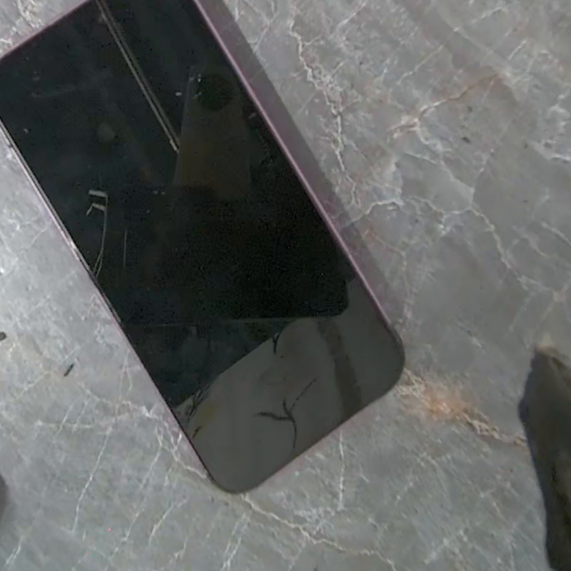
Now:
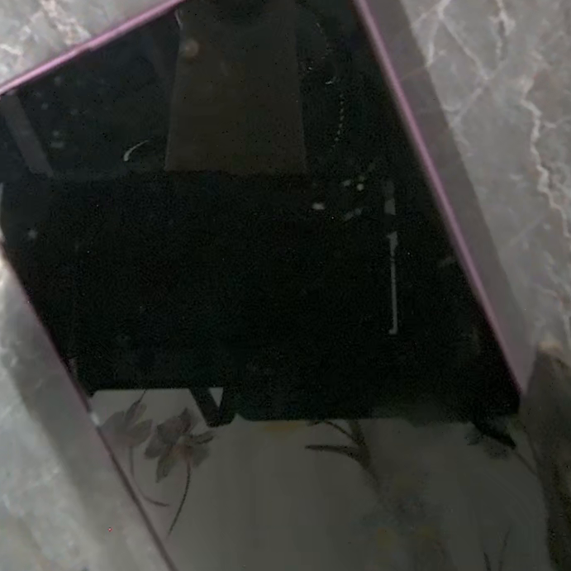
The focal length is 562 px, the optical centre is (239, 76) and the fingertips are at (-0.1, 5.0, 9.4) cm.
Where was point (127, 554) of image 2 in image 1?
[98, 346]
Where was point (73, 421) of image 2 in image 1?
[57, 261]
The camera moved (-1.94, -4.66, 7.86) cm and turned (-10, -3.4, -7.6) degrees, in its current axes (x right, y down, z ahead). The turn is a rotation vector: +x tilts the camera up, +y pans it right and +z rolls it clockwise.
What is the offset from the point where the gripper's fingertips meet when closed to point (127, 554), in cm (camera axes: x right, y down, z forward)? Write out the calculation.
Same point in image 1: (98, 346)
Lens distortion: small
Without the rotation = (98, 346) rotated by (10, 3.4, 7.6) degrees = (115, 214)
Disparity in y = 214 − 554 = -340 px
Pixels from centre = 214 − 76 = 138 px
Depth = (focal length × move down − pixels from centre × move ahead) ÷ disparity = (562 × (-4.66) − 138 × 7.86) ÷ (-340) = (-2618.92 − 1084.68) ÷ (-340) = -3703.6 ÷ (-340) = 10.9 cm
Right of the camera ≈ -2.2 cm
Down from the camera ≈ 8.7 cm
From the fingertips = (right, down, depth) − fingertips = (-2.2, 8.7, 10.9) − (-0.1, 5.0, 9.4) = (-2.1, 3.7, 1.5) cm
Between the fingers? no
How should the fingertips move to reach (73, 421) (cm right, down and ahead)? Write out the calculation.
Same point in image 1: (57, 261)
Lens distortion: small
Without the rotation = (57, 261) rotated by (10, 3.4, 7.6) degrees = (84, 133)
Disparity in y = 133 − 421 = -288 px
Pixels from centre = 133 − 76 = 57 px
Depth = (focal length × move down − pixels from centre × move ahead) ÷ disparity = (562 × (-4.66) − 57 × 7.86) ÷ (-288) = (-2618.92 − 448.02) ÷ (-288) = -3066.94 ÷ (-288) = 10.6 cm
Right of the camera ≈ -3.2 cm
Down from the camera ≈ 6.1 cm
From the fingertips = (right, down, depth) − fingertips = (-3.2, 6.1, 10.6) − (-0.1, 5.0, 9.4) = (-3.1, 1.1, 1.2) cm
Between the fingers? maybe
